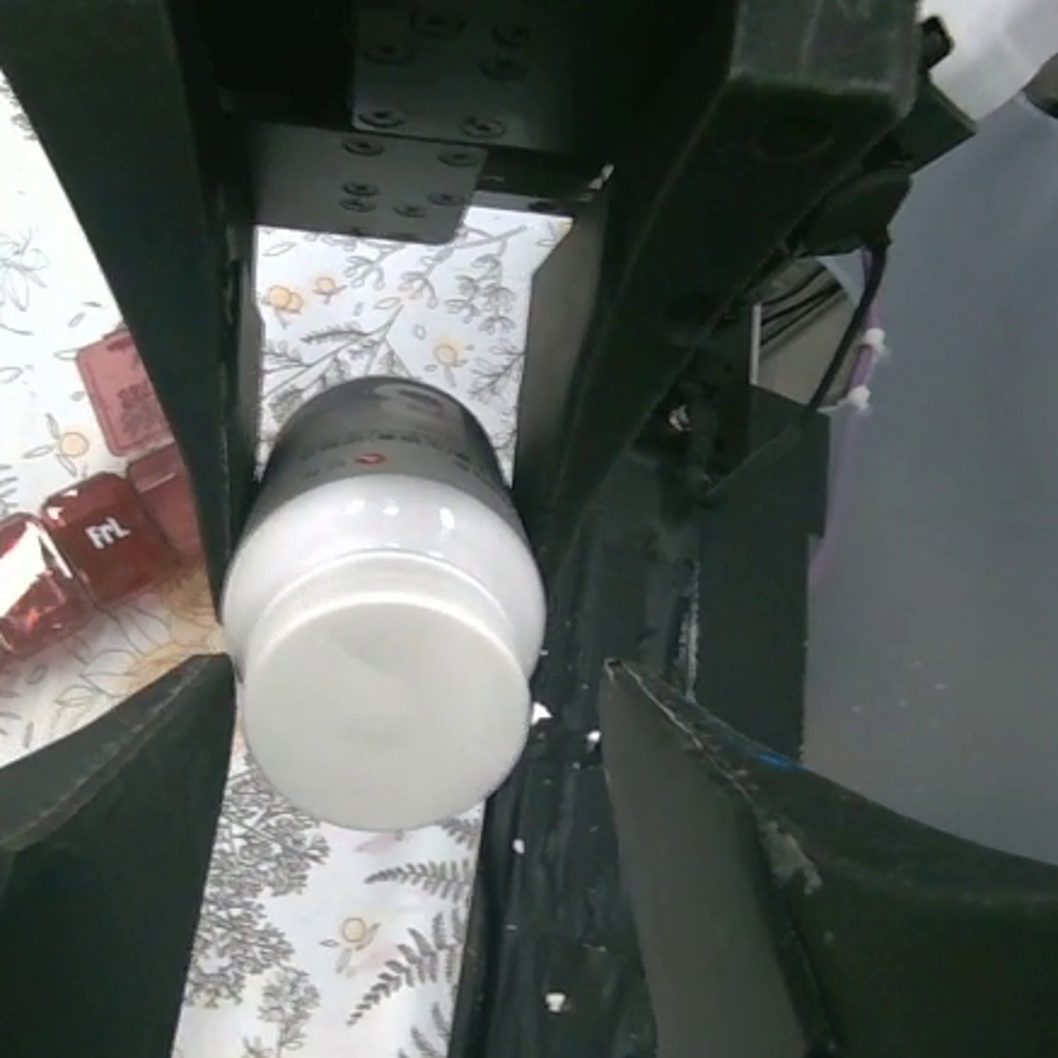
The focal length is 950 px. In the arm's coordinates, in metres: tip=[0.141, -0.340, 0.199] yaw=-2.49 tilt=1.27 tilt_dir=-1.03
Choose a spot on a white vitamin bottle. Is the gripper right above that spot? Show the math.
White vitamin bottle: at (382, 588)
Where the gripper would land: (416, 681)
Gap right in the picture ~ -0.015 m
Gap up in the picture ~ 0.004 m
Picture right, in the arm's axes = (cos(yaw), sin(yaw)) = (cos(-2.49), sin(-2.49)) = (-0.795, -0.606)
Picture up, in the arm's axes = (-sin(yaw), cos(yaw)) = (0.606, -0.795)
Move = gap right * picture right + gap up * picture up = -0.015 * (-0.795, -0.606) + 0.004 * (0.606, -0.795) = (0.014, 0.006) m
Target = tip + move = (0.141, -0.340) + (0.014, 0.006) = (0.155, -0.334) m
Distance to move = sqrt(0.014**2 + 0.006**2) = 0.015 m
Lined up (within 0.02 m)? 0.015 < 0.02, so yes
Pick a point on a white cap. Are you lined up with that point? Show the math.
White cap: at (382, 677)
Where the gripper would land: (416, 681)
Gap right in the picture ~ -0.012 m
Gap up in the picture ~ -0.006 m
Picture right, in the arm's axes = (cos(yaw), sin(yaw)) = (cos(-2.49), sin(-2.49)) = (-0.795, -0.606)
Picture up, in the arm's axes = (-sin(yaw), cos(yaw)) = (0.606, -0.795)
Move = gap right * picture right + gap up * picture up = -0.012 * (-0.795, -0.606) + (-0.006) * (0.606, -0.795) = (0.006, 0.012) m
Target = tip + move = (0.141, -0.340) + (0.006, 0.012) = (0.147, -0.328) m
Distance to move = sqrt(0.006**2 + 0.012**2) = 0.013 m
Lined up (within 0.02 m)? 0.013 < 0.02, so yes
